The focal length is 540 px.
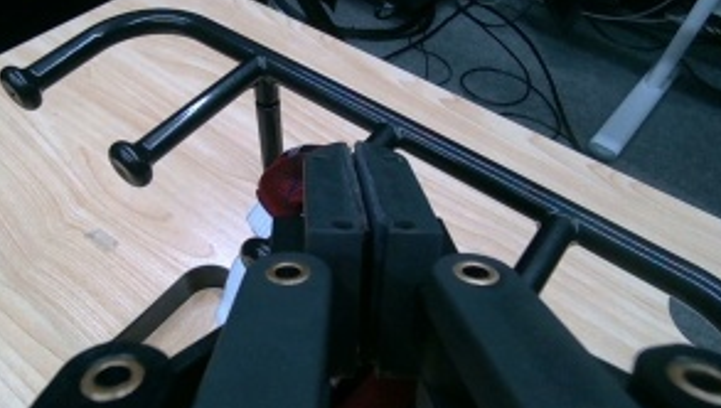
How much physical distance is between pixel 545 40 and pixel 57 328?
1657 millimetres

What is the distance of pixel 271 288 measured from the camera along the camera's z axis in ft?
0.225

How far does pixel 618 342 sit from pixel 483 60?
4.477 ft

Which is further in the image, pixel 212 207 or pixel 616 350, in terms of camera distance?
pixel 212 207

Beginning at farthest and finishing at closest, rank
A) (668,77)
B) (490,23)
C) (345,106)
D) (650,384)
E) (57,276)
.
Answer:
1. (490,23)
2. (668,77)
3. (57,276)
4. (345,106)
5. (650,384)

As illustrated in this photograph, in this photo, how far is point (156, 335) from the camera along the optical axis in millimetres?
279

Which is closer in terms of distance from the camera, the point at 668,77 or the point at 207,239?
the point at 207,239

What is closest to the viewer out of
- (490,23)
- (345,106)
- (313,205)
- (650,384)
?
(650,384)

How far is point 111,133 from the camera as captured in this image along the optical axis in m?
0.383

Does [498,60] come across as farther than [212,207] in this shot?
Yes

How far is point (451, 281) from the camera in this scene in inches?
2.82

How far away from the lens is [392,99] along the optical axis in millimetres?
437

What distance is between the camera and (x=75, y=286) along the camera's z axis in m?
0.305

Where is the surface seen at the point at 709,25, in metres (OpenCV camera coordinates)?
(1.063, -0.550, 1.710)

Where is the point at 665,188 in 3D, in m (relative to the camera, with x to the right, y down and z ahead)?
(0.699, -0.040, 1.306)

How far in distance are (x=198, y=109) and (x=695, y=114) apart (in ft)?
5.428

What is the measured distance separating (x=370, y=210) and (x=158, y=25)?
111 mm

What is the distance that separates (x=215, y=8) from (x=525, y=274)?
47.3 cm

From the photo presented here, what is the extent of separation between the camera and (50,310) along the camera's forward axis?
0.962 ft

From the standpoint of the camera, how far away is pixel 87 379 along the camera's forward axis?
0.056m

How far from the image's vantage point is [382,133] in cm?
13.3

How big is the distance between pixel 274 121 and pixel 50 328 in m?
0.213

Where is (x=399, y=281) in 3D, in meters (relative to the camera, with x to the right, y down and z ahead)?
(0.006, 0.011, 0.081)
